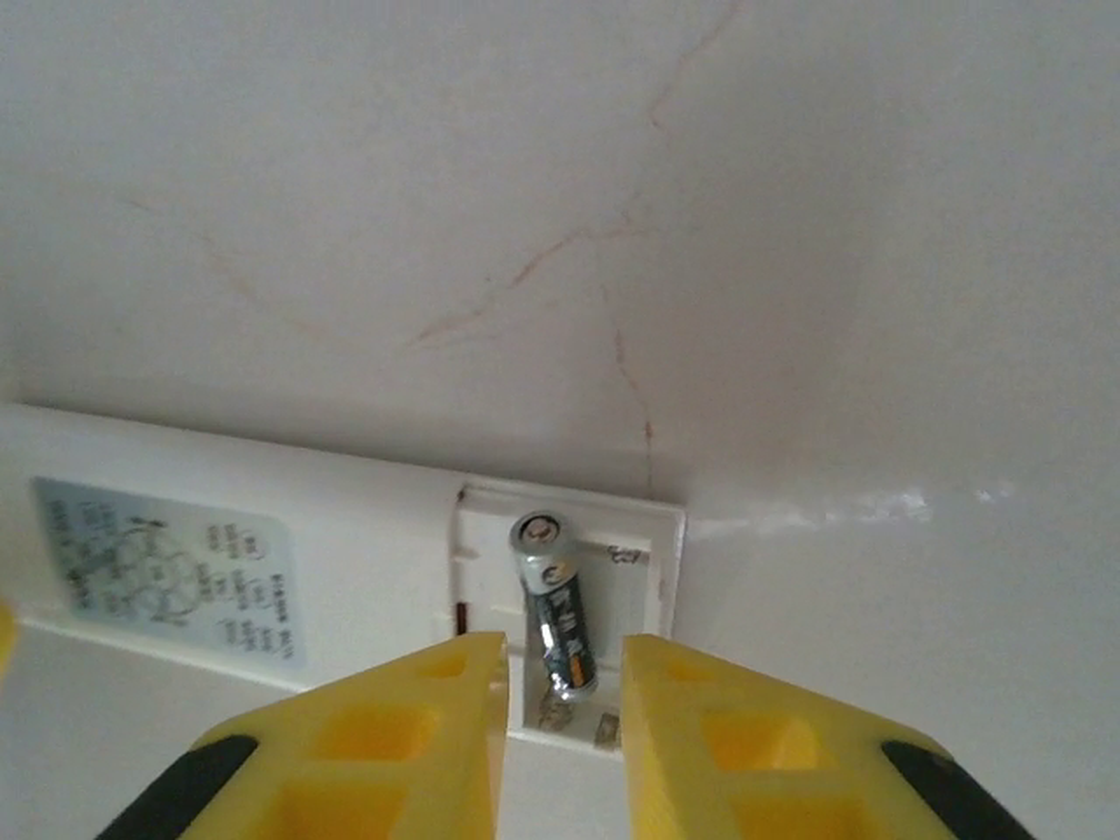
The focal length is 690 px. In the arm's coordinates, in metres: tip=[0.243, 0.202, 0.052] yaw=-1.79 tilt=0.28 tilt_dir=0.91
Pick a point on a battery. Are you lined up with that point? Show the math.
Battery: at (543, 541)
Spot straight below the gripper: (605, 564)
Offset right in the image: about -0.010 m
Offset up in the image: about 0.006 m
Image right, in the arm's axes = (cos(yaw), sin(yaw)) = (cos(-1.79), sin(-1.79)) = (-0.217, -0.976)
Image up, in the arm's axes = (-sin(yaw), cos(yaw)) = (0.976, -0.217)
Move = offset right * image right + offset up * image up = -0.010 * (-0.217, -0.976) + 0.006 * (0.976, -0.217) = (0.008, 0.008) m
Target = tip + move = (0.243, 0.202) + (0.008, 0.008) = (0.251, 0.210) m
Length of the move = sqrt(0.008^2 + 0.008^2) = 0.011 m
Lined up (within 0.02 m)? 0.011 < 0.02, so yes
